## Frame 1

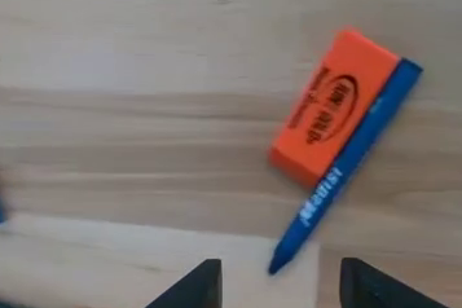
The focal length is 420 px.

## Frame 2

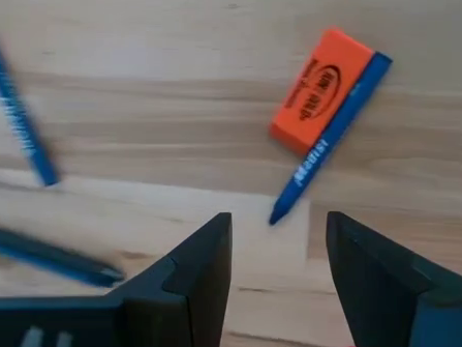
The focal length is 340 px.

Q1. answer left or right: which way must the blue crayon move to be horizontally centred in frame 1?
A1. left

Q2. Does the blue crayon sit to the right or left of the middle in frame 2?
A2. right

